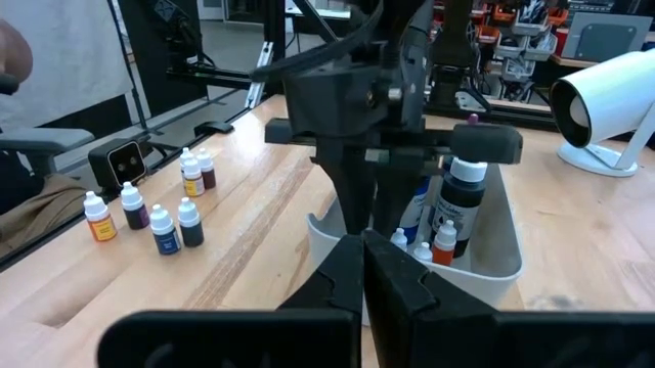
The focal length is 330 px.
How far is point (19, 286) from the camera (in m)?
0.260
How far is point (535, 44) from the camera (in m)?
1.885
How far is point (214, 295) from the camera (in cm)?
26.4
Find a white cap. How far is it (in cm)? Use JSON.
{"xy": [469, 172], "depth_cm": 26.6}
